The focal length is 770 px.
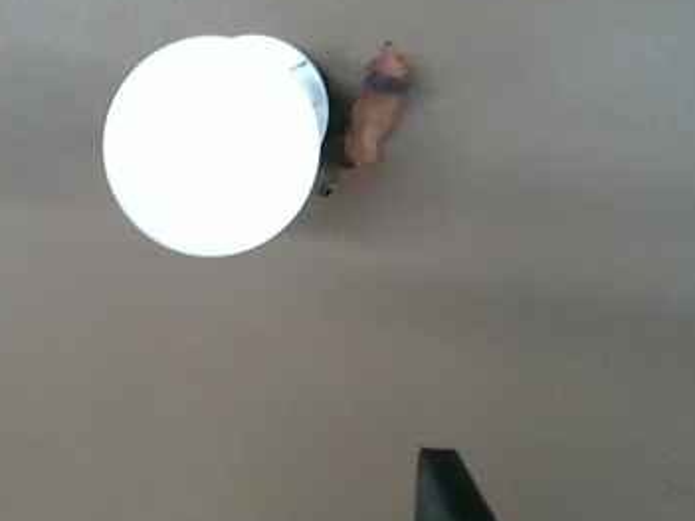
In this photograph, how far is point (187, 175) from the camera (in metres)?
0.396

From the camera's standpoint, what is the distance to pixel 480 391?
2.242ft

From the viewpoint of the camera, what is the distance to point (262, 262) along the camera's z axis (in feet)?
2.117

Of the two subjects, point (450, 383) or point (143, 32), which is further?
point (450, 383)

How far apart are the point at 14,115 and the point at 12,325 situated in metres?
0.184

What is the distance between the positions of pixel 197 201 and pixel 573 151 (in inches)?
14.03

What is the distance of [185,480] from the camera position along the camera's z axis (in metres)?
0.688

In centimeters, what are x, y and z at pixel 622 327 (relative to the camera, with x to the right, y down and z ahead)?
(22.4, 5.4, 67.7)

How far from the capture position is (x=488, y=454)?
0.697 meters

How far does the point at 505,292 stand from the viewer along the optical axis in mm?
663

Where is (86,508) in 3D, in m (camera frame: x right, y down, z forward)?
(-0.239, 0.226, 0.691)

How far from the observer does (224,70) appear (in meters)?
0.391

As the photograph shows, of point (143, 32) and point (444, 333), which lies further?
point (444, 333)

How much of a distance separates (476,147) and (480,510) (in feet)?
1.717

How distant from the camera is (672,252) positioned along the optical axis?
663 millimetres

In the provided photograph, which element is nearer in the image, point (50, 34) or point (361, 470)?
point (50, 34)

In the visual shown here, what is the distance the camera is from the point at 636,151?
64.2 centimetres

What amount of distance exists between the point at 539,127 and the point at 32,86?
0.414m

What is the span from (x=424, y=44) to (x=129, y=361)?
36.4 cm

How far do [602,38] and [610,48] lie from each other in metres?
0.010

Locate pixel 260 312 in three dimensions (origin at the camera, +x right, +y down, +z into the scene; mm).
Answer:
(-75, 43, 656)
